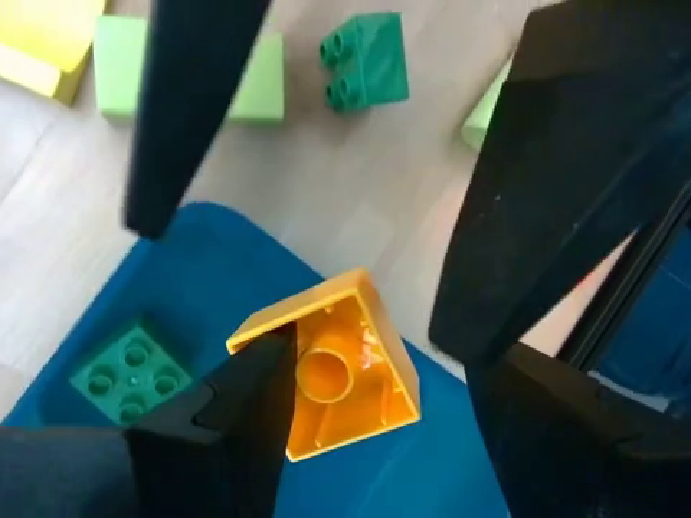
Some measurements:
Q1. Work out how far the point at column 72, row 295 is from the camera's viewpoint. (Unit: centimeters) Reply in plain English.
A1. About 17.6 cm.

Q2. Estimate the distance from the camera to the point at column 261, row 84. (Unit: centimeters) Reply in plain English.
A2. Approximately 15.9 cm.

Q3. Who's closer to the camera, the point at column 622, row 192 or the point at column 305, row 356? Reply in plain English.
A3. It's the point at column 622, row 192.

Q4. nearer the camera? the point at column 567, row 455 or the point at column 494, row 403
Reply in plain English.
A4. The point at column 567, row 455 is nearer.

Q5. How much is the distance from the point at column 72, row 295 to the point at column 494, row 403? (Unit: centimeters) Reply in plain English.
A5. Estimated: 16.1 cm.

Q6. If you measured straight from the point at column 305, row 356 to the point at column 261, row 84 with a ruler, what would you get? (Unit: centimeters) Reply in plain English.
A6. About 10.1 cm, straight-line.

